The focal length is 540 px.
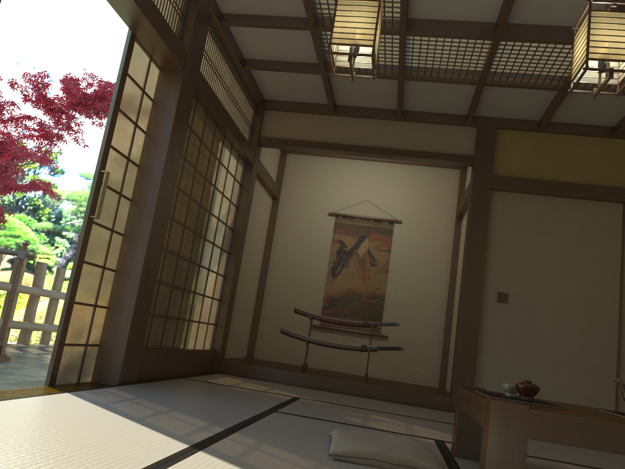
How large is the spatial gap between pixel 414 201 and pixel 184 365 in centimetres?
371

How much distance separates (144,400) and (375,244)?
4376 mm

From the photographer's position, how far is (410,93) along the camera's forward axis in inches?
212

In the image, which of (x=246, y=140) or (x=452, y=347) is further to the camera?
(x=452, y=347)

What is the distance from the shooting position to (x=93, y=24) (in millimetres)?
10573

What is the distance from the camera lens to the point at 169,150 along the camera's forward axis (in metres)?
3.81

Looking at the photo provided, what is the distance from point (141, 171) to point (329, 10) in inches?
74.1

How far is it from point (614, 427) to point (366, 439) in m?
0.97

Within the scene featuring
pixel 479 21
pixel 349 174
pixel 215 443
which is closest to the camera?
pixel 215 443

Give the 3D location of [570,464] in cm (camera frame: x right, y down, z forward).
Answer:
(145, 129, 303)

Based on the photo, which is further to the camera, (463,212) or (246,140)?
(463,212)

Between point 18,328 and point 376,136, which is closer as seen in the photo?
point 376,136

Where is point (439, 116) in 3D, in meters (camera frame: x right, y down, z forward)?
(1.34, -1.25, 5.71)

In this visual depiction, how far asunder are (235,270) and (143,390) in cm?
240

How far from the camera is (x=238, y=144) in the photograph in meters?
5.33

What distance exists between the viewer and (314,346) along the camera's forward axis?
6.80m

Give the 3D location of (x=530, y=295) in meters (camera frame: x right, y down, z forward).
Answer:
(2.13, 0.60, 5.28)

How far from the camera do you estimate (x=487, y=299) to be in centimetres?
532

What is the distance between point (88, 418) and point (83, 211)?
8814 mm

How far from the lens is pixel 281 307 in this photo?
6960mm

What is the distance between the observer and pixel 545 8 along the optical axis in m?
3.91

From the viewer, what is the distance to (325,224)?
23.3 ft

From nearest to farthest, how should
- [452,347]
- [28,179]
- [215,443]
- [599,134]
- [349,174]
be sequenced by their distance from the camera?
[215,443] → [599,134] → [452,347] → [349,174] → [28,179]
